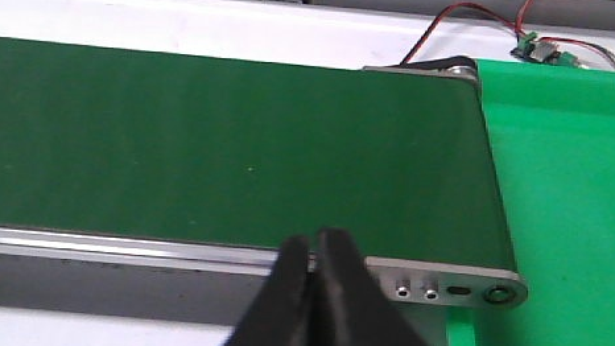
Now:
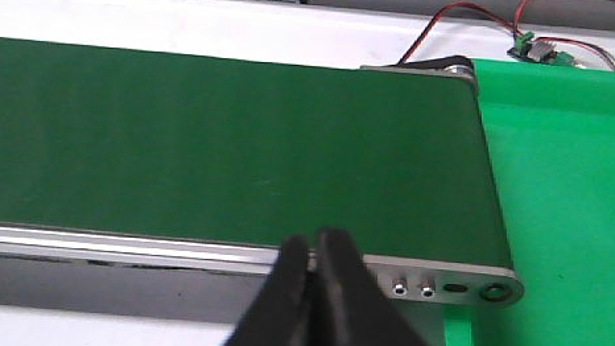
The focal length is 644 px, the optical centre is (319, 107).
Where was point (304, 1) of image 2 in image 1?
[306, 1]
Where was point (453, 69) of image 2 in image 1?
[456, 69]
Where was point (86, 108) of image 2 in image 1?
[87, 109]
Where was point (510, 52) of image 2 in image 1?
[512, 52]
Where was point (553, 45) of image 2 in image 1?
[556, 45]
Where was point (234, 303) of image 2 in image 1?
[235, 304]
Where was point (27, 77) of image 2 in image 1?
[28, 77]
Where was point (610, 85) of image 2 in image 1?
[613, 85]
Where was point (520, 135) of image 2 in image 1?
[523, 136]
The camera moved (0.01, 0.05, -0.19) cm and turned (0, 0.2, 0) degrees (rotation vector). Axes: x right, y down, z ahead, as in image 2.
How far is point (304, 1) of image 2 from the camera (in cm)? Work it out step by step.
Same point in image 1: (306, 1)
Lens distortion: small
Corrected for the turn = (306, 1) rotated by (0, -0.2, 0) degrees = (304, 1)
Shift in x = 304 − 304 = 0 px, too small to triangulate
Estimated depth ≈ 59.9 cm
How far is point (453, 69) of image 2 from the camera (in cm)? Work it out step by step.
Same point in image 1: (456, 69)
Lens distortion: small
Corrected for the turn = (456, 69) rotated by (0, -0.2, 0) degrees = (454, 69)
Shift in x = 454 − 453 = 1 px, too small to triangulate
Estimated depth ≈ 42.7 cm
